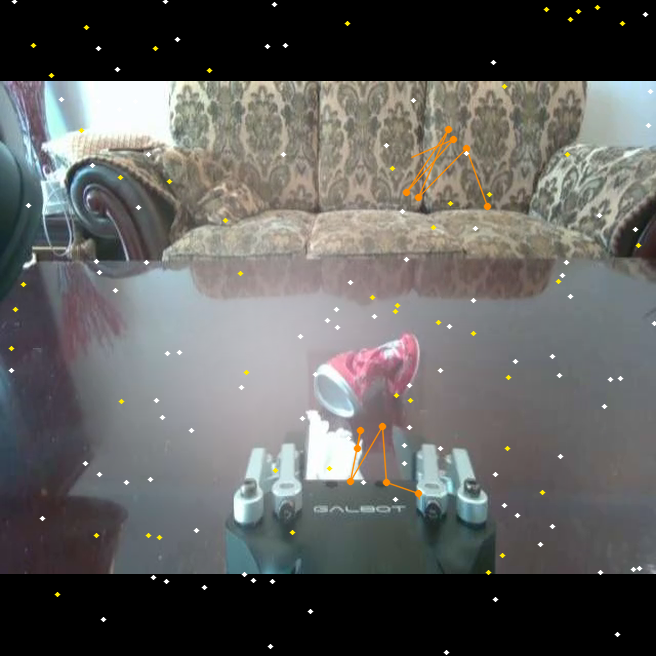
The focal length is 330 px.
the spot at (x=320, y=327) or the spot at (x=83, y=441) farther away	The spot at (x=320, y=327)
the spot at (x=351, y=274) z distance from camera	0.74 metres
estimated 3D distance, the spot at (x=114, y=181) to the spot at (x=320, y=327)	1.07 metres
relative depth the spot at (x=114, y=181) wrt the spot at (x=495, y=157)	-0.43 metres
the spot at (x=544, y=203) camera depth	1.54 metres
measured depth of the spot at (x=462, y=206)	1.66 metres
